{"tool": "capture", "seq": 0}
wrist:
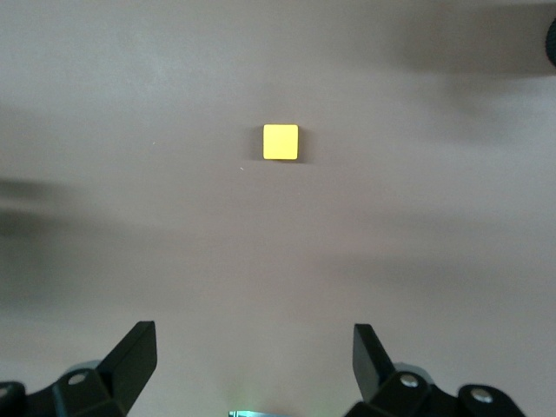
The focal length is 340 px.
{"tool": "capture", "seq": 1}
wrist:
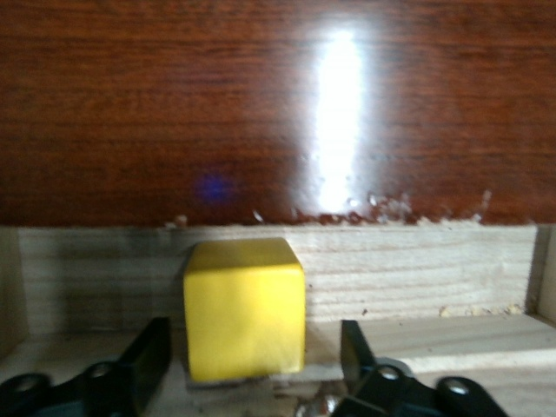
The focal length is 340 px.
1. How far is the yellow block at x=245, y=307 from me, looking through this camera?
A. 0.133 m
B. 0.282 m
A. 0.133 m
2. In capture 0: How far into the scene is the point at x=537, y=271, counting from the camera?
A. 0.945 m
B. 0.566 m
B. 0.566 m
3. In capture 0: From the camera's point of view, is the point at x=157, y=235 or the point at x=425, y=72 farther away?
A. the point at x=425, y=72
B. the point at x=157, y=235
B. the point at x=157, y=235
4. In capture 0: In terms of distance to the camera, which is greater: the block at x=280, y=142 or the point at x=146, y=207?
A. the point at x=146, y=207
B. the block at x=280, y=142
A. the point at x=146, y=207
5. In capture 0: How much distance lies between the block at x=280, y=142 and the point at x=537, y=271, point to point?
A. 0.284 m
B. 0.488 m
B. 0.488 m
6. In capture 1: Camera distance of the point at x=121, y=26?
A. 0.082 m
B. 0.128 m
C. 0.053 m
A. 0.082 m
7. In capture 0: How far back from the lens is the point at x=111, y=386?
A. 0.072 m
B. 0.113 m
B. 0.113 m
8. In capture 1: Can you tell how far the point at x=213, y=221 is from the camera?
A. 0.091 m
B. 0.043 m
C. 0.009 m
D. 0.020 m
A. 0.091 m
